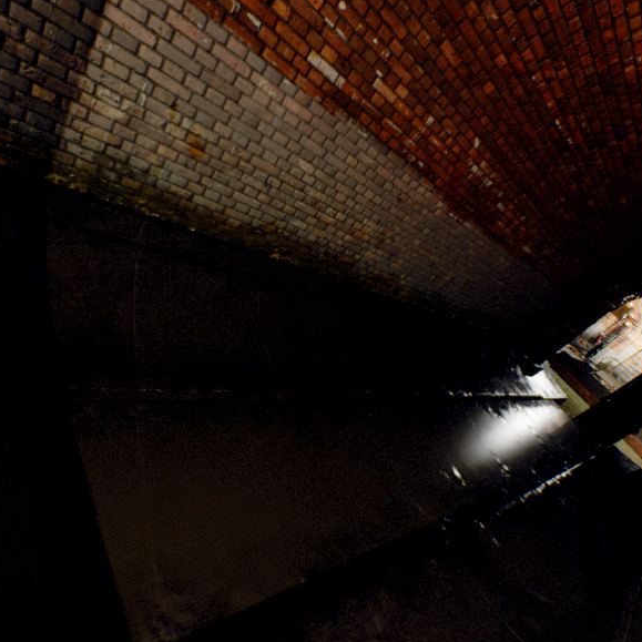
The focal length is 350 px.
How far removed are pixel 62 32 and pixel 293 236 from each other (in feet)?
7.69

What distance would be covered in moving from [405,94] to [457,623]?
4.46 m

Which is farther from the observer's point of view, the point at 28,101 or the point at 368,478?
the point at 368,478

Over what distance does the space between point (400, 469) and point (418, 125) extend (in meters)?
3.63

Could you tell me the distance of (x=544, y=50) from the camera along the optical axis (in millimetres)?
3230

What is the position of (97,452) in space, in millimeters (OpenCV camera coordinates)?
(-1397, 826, 2244)

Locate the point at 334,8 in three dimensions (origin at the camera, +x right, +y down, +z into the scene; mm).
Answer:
(102, -2291, 2640)

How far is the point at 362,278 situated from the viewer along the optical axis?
506 centimetres

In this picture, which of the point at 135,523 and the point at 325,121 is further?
the point at 325,121

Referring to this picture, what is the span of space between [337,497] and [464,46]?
410 centimetres

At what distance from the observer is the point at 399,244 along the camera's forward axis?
15.9 ft

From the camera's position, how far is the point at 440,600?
2.71 metres

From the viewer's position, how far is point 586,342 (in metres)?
31.8

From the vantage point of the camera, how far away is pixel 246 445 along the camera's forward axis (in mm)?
2924

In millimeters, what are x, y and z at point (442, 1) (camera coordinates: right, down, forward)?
(956, -2491, 2788)

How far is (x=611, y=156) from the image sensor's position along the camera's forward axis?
4.61 m

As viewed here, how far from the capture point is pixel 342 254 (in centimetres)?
455

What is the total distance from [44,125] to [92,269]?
1013 millimetres

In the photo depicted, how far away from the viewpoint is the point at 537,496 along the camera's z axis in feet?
16.3

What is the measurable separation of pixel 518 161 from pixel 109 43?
14.5ft

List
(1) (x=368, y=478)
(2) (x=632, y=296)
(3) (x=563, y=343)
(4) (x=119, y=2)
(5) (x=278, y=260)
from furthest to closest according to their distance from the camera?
(3) (x=563, y=343) → (2) (x=632, y=296) → (5) (x=278, y=260) → (1) (x=368, y=478) → (4) (x=119, y=2)

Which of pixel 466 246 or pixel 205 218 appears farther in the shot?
pixel 466 246

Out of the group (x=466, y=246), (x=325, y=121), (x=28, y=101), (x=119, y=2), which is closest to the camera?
(x=119, y=2)
